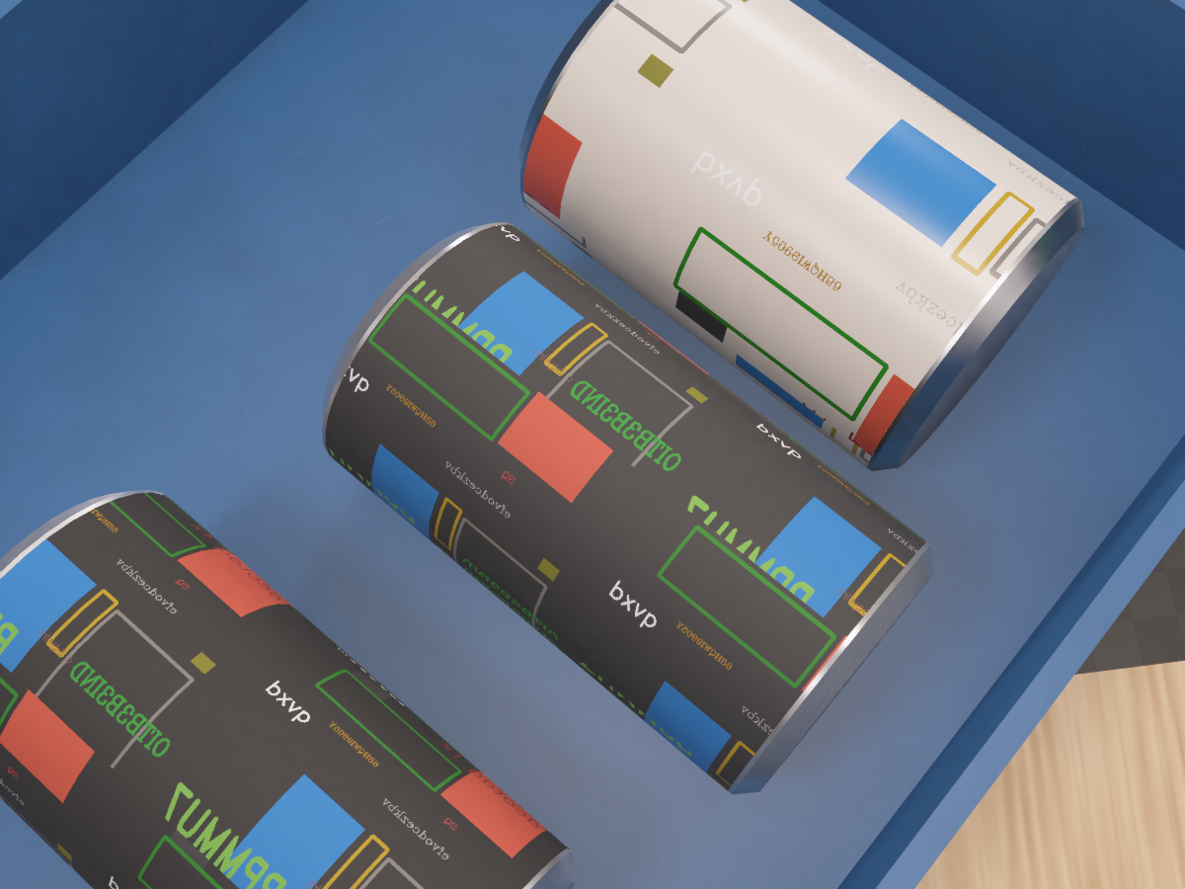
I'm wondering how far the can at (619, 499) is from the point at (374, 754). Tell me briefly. Straight line: 6.7 centimetres.
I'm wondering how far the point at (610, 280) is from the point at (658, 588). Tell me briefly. Straight line: 11.5 centimetres.
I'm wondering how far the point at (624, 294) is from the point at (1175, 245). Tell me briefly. Straight line: 14.1 centimetres.
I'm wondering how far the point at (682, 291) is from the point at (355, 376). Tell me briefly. Straight line: 7.4 centimetres.
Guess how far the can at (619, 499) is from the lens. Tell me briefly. Somewhere near 29.8 centimetres.
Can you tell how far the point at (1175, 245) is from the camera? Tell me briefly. Estimated at 39.1 centimetres.
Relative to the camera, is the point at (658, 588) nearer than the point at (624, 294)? Yes
